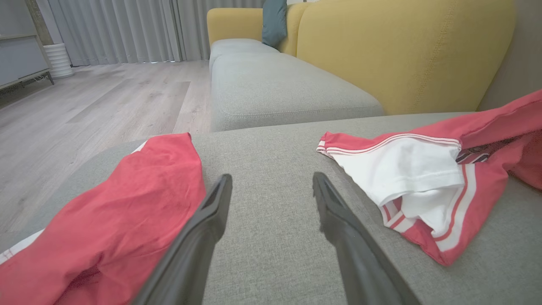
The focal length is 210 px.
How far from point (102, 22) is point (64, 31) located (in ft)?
1.766

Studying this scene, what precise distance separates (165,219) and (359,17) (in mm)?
1005

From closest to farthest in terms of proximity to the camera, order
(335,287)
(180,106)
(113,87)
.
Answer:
(335,287)
(180,106)
(113,87)

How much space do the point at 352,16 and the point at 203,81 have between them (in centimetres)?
171.2

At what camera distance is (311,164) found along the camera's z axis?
0.298 m

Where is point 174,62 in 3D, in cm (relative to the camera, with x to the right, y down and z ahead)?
(-147.6, -152.7, 310.1)

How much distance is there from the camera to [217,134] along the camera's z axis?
0.408 metres

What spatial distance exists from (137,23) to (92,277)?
151.56 inches

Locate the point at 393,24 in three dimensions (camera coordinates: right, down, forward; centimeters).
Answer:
(40.0, -45.2, 65.9)

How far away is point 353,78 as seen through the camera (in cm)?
87.8

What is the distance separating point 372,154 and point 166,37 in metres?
3.716

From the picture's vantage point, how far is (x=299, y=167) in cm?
29.1

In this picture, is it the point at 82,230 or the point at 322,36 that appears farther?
the point at 322,36

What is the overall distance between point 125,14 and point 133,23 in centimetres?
14.4

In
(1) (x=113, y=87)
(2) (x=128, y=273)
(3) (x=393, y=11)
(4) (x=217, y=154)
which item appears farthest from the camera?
(1) (x=113, y=87)

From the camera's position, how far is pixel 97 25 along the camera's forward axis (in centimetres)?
274.0

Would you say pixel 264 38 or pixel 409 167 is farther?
pixel 264 38

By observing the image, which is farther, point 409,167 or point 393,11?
point 393,11

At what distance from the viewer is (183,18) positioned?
2956mm

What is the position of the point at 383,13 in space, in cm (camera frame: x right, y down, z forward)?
(38.9, -51.5, 69.3)

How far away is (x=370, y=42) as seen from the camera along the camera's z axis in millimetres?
766

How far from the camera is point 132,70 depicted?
261.1cm

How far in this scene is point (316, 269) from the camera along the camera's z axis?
17.9 centimetres
